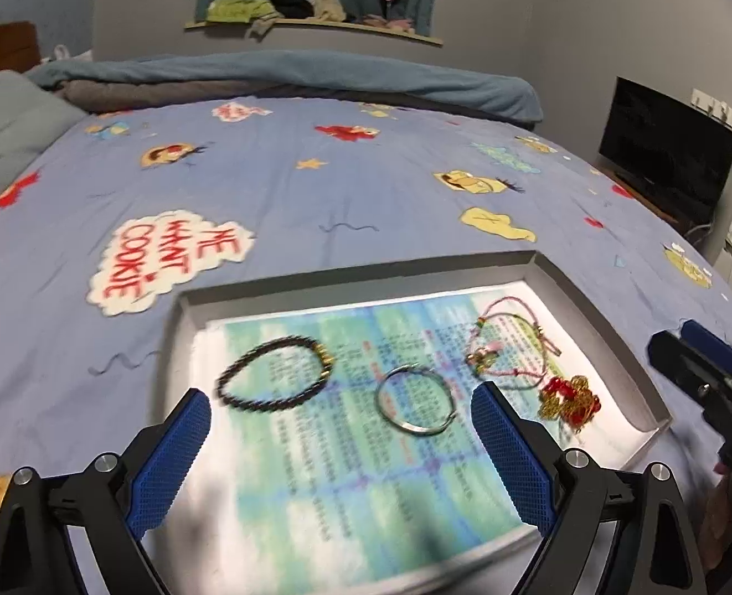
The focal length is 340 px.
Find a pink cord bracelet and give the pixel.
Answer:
(510, 342)

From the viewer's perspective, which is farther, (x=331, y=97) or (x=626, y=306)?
(x=331, y=97)

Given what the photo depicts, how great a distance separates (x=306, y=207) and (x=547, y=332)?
0.271 m

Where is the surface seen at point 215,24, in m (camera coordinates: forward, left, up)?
(1.380, 0.851, 1.625)

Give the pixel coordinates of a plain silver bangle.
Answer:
[415, 399]

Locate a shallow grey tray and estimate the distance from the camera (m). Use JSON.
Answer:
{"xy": [603, 329], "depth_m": 0.217}

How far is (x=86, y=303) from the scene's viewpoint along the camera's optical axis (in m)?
0.207

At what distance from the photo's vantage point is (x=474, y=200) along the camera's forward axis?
0.436 m

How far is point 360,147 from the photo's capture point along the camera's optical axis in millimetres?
550

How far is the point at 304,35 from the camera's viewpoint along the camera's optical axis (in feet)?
5.235

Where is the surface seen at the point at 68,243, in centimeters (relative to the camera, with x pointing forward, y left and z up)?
(25.5, 31.2, 5.7)

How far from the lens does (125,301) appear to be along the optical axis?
21.8 cm

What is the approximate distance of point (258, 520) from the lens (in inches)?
5.17

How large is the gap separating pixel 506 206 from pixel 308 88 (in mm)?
760

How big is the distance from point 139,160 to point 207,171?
15.6 cm

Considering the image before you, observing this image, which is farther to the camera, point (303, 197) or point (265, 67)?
point (265, 67)

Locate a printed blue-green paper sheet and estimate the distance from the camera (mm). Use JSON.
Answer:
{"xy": [342, 484], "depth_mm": 153}

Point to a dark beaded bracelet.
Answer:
(271,372)

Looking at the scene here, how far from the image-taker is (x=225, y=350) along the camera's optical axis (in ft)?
0.673

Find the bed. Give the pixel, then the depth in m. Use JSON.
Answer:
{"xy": [287, 197], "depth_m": 0.375}

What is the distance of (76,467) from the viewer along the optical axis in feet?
0.396

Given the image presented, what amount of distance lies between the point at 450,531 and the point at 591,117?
2.062 m

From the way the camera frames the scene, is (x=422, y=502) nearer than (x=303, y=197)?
Yes
